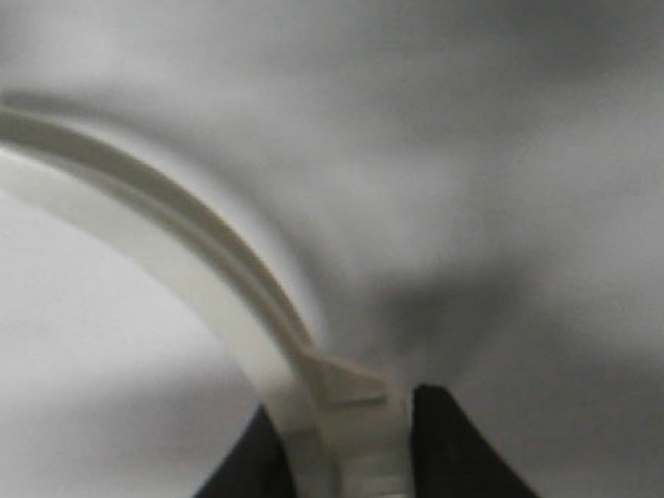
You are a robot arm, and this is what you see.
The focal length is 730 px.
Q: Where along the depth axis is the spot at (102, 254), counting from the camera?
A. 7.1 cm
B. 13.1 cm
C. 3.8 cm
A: B.
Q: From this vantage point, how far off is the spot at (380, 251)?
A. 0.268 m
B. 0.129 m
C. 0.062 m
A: B.
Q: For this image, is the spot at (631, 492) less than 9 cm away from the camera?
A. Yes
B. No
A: B.
